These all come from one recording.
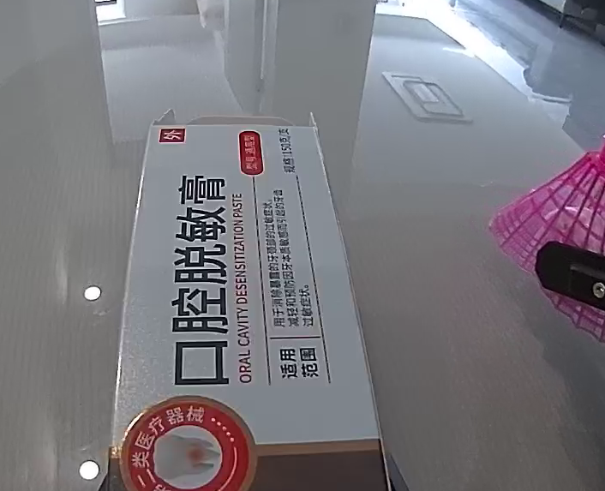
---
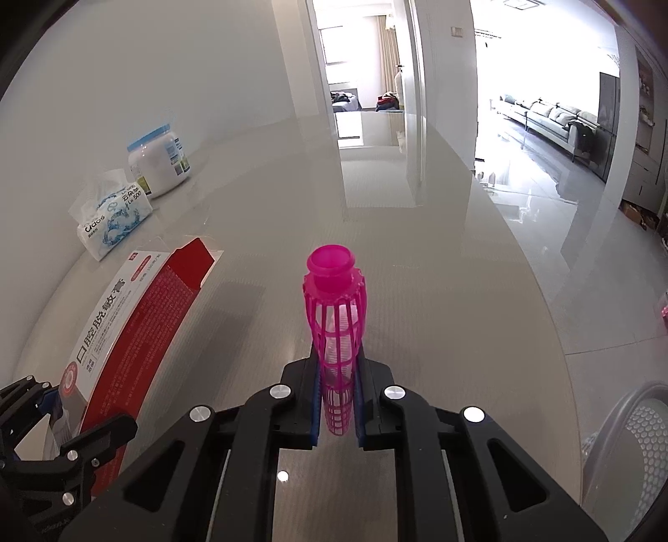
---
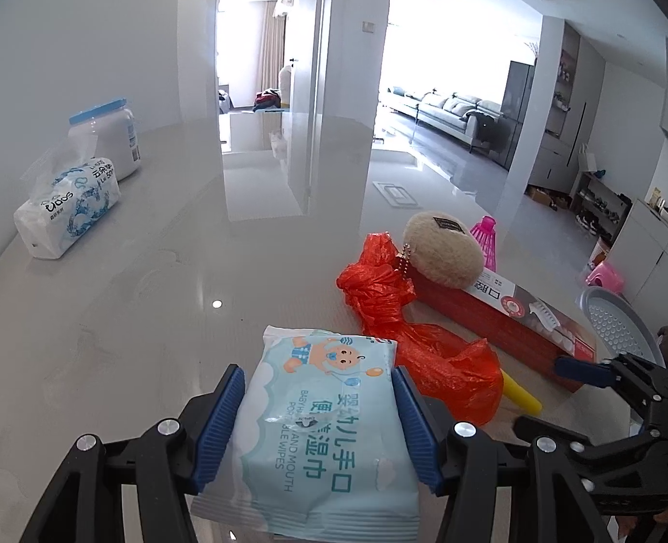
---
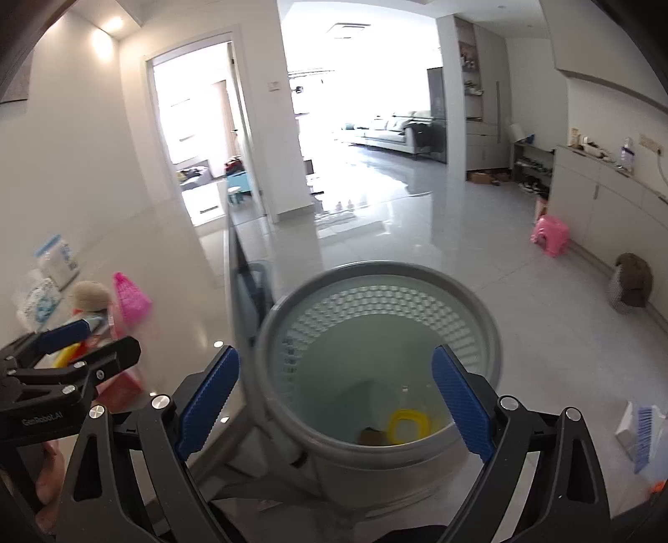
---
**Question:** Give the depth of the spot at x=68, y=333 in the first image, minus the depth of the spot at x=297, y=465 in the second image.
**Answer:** 0.078 m.

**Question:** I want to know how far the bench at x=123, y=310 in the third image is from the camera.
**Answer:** 0.218 m.

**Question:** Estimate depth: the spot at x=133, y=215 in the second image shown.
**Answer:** 0.364 m.

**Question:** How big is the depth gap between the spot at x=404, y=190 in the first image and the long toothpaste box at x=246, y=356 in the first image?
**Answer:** 0.184 m.

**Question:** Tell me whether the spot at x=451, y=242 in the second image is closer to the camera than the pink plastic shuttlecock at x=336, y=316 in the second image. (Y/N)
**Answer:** N.

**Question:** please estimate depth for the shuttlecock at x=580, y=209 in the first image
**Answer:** 0.173 m.

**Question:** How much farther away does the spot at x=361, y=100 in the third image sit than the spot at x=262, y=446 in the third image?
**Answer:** 1.951 m.

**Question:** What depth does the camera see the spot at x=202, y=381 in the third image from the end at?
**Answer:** 0.157 m.

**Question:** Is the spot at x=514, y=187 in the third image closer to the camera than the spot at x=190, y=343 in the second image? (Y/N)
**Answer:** N.

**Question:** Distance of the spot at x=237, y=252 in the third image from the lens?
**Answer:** 0.297 m.

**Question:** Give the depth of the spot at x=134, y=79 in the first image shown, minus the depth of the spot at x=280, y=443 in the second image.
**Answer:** 0.304 m.

